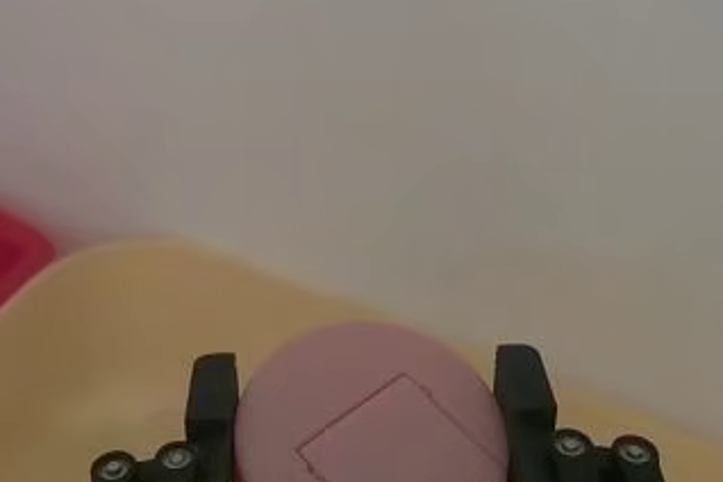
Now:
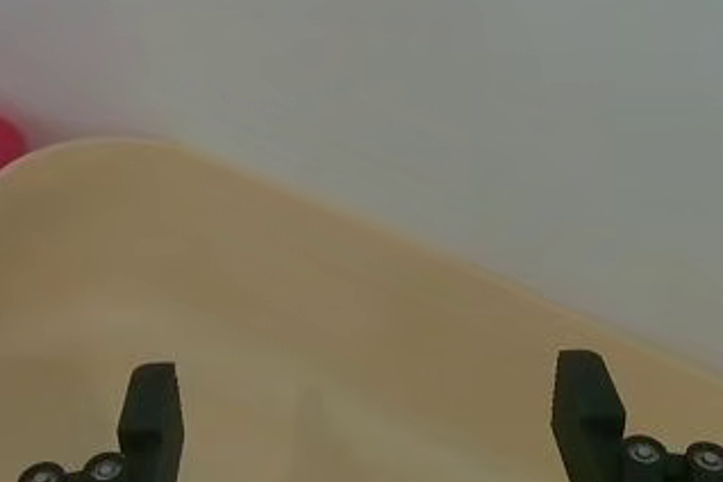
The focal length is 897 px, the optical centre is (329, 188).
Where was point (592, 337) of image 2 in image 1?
[586, 411]
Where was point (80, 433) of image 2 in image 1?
out of view
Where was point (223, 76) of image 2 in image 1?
[235, 179]
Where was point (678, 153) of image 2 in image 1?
[655, 237]
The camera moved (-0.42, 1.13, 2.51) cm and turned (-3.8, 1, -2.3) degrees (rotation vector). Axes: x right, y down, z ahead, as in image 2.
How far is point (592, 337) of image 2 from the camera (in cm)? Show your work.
Match in image 1: (586, 411)
Lens distortion: small
Without the rotation = (586, 411) rotated by (3.8, -1, 2.3) degrees = (558, 357)
Parallax in x = 558 - 592 = -34 px
Pixels from centre = 558 - 329 = 229 px
Depth = (focal length * move right - pixels from centre * move ahead) / parallax = (897 * (-0.42) - 229 * 2.51) / (-34) = (-376.74 - 574.79) / (-34) = -951.53 / (-34) = 28.0 cm
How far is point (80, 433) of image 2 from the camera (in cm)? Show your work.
Match in image 1: out of view, so can't triangulate
Estimated depth ≈ 28.1 cm
